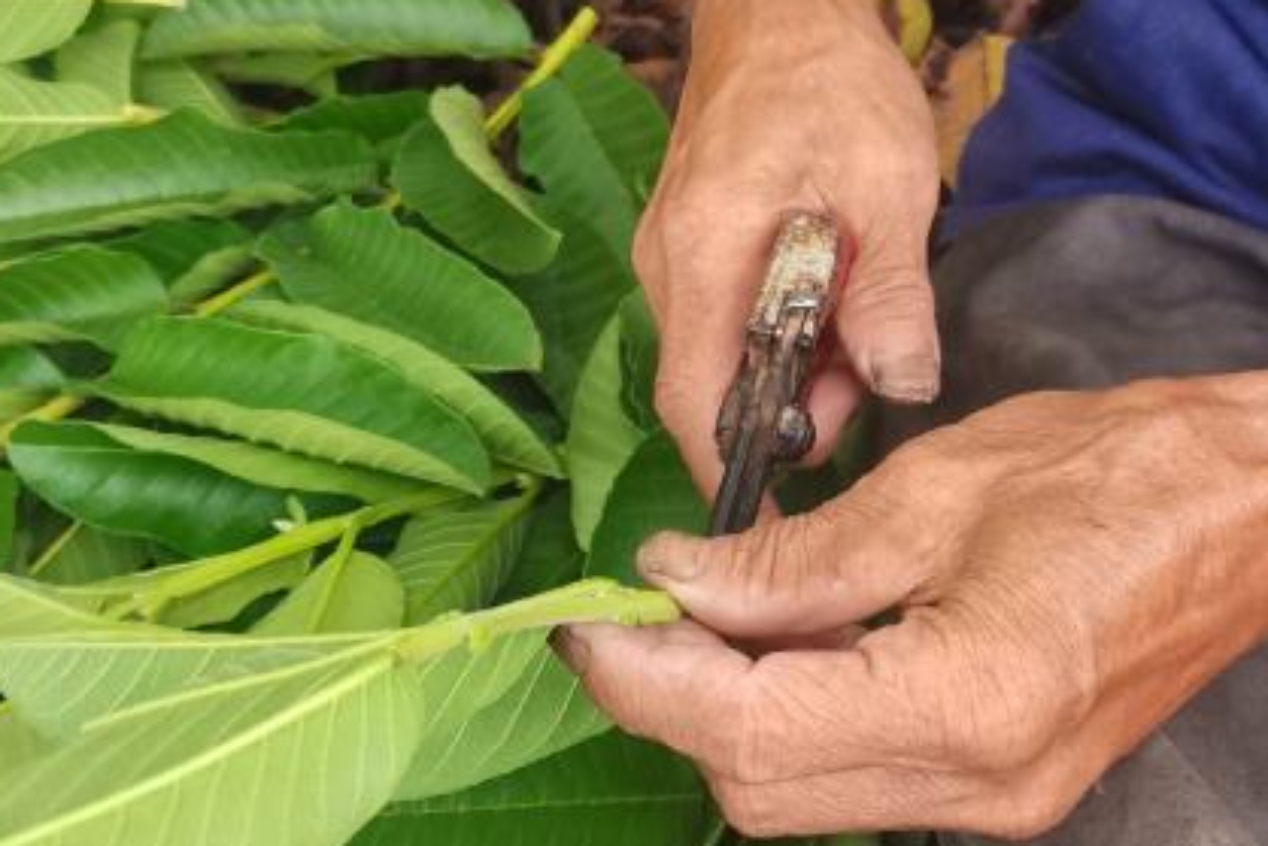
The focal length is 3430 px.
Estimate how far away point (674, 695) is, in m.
0.720
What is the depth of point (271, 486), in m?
0.888
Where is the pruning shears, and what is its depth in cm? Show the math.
Location: (778, 368)
Edges: (726, 532), (820, 213)
Size in the image = √((820 − 726)² + (532 − 213)²) = 333 px
True size ≈ 7.8 cm
Distance from the camera = focal length × true size ÷ size in the image = 3430 × 7.8 ÷ 333 = 80.3 cm
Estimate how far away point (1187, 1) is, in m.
0.923
